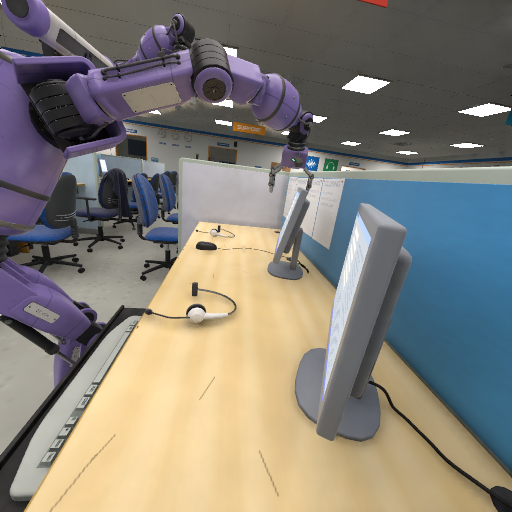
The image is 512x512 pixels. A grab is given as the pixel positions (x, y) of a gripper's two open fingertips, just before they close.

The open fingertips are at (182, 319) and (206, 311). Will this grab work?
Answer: Yes

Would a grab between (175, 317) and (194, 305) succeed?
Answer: No

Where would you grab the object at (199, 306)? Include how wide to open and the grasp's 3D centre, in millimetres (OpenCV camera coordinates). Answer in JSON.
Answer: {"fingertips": [[191, 324], [209, 311]], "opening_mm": 70, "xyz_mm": [-143, 161, 584]}

